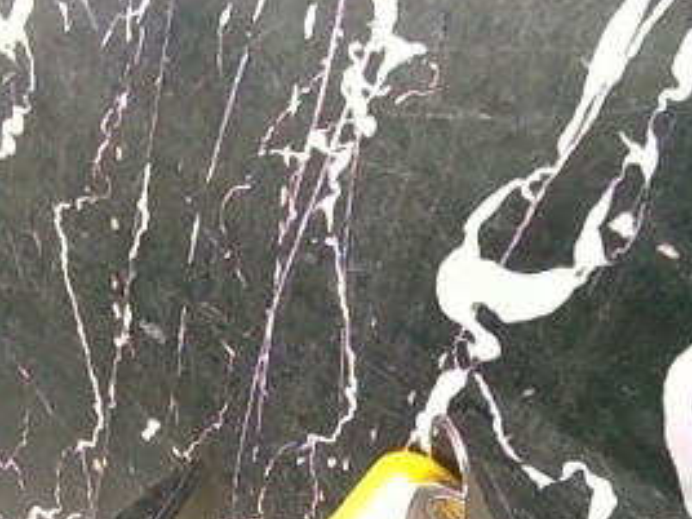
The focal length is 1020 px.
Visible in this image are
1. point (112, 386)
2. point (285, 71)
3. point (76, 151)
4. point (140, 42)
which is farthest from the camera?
point (112, 386)

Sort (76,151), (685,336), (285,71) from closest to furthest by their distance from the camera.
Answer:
1. (685,336)
2. (285,71)
3. (76,151)

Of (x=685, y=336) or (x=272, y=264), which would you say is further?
(x=272, y=264)

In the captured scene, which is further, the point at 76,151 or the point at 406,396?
the point at 76,151

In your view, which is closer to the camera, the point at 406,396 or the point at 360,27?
the point at 360,27

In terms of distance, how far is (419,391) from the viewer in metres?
0.178

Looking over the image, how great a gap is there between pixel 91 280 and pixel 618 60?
5.44 inches

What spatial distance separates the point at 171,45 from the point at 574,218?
0.083m

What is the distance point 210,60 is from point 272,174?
23 millimetres

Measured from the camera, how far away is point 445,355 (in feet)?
0.563

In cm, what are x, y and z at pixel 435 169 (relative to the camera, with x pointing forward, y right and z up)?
(16.0, 1.4, 1.4)

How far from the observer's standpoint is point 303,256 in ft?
0.607

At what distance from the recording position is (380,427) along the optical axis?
188 millimetres

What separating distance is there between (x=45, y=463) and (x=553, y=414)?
0.171 meters

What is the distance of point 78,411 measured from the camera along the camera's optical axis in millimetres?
257

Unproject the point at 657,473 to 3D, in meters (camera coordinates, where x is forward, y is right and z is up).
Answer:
(0.152, 0.048, -0.033)

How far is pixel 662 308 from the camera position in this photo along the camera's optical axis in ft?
0.468

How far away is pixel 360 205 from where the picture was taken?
0.172 metres

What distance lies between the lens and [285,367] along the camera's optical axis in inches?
7.84

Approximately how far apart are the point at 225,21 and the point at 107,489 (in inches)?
5.47

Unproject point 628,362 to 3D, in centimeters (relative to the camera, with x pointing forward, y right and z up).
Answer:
(14.9, 4.2, -1.5)

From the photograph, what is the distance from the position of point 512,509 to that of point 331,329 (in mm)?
74

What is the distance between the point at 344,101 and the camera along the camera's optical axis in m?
0.167
